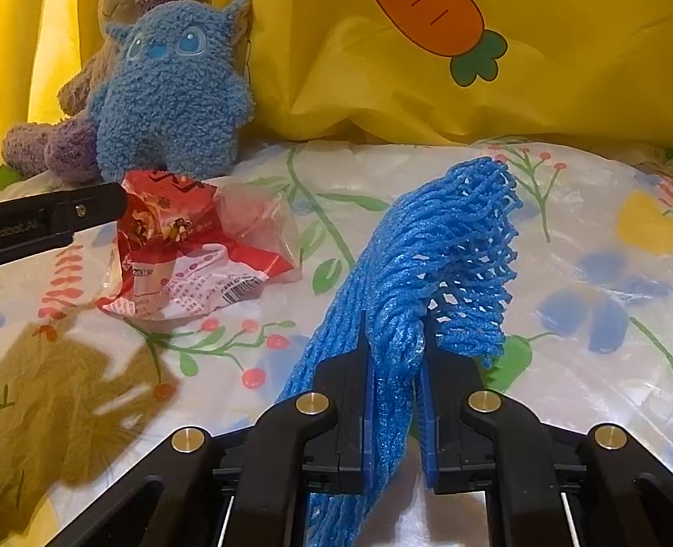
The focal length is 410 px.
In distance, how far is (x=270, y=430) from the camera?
76mm

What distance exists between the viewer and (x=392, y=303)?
4.24 inches

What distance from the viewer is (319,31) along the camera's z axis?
329 mm

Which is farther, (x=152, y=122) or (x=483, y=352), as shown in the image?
(x=152, y=122)

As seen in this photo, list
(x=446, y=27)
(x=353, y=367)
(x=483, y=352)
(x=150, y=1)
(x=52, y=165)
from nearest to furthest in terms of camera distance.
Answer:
(x=353, y=367) < (x=483, y=352) < (x=446, y=27) < (x=52, y=165) < (x=150, y=1)

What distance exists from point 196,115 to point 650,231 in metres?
0.413

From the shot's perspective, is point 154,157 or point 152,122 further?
point 154,157

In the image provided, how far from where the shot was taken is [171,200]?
0.254 m

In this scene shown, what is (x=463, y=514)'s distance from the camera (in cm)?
13.7

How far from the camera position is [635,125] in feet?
0.893

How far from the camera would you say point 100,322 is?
24.3 cm

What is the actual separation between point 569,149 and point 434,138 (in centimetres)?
13.1

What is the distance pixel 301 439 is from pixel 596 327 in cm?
19.8

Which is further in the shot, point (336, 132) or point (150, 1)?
point (150, 1)

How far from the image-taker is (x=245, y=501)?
5.9 centimetres

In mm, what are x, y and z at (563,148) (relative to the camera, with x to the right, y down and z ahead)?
(203, -110, 312)

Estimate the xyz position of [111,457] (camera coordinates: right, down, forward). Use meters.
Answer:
(-0.114, 0.093, 0.166)

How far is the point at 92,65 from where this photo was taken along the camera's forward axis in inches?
19.79

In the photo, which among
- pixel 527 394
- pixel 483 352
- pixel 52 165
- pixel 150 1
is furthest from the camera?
pixel 150 1

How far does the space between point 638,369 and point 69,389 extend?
31.8 cm

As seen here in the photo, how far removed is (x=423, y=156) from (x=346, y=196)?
0.082 m

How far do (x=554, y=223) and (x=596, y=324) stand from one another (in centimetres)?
9.8

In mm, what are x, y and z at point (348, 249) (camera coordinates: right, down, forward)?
(9, -17, 286)
